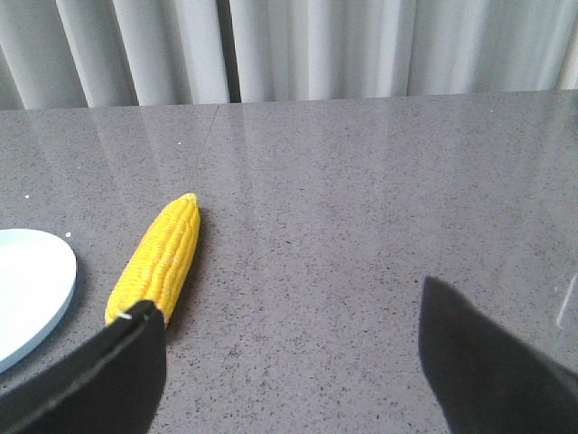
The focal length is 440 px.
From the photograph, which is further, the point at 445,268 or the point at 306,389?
the point at 445,268

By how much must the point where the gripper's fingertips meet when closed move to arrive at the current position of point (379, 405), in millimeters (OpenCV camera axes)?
(60, 102, 185)

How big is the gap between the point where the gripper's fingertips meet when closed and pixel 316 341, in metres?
0.241

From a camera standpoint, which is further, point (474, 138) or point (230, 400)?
point (474, 138)

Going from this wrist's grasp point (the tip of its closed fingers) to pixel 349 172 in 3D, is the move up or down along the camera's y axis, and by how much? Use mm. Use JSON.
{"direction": "up", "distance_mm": 74}

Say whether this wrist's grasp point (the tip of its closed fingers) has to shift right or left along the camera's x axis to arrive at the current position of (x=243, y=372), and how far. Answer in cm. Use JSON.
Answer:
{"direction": "left", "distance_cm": 3.4}

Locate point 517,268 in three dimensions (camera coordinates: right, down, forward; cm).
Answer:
(20.7, 5.5, 40.0)

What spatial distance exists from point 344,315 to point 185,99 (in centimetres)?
53.0

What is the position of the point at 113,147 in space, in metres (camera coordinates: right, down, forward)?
(-0.241, -0.082, 0.622)

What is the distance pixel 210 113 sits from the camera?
0.703 metres

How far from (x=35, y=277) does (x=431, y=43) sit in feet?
2.037

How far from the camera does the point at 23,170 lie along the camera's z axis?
0.580 metres

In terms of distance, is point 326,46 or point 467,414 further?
point 326,46

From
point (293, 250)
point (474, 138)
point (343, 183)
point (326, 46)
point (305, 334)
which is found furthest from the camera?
point (326, 46)

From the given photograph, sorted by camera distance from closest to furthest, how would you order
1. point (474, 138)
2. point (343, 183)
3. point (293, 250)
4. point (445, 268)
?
point (445, 268), point (293, 250), point (343, 183), point (474, 138)

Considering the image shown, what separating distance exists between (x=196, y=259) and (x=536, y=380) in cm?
37.8

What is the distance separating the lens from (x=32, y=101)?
0.748 m

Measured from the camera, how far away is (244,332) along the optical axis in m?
0.355

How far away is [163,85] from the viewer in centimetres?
74.6

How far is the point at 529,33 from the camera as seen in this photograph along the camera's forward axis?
0.680 meters

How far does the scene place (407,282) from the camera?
1.284 feet

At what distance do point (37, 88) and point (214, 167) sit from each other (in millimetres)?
389

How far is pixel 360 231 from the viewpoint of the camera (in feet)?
1.479

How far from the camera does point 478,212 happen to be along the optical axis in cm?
46.7

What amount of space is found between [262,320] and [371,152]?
11.93 inches

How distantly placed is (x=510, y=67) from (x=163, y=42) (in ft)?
1.810

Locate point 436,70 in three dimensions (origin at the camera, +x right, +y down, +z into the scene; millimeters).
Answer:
(241, -218, 717)
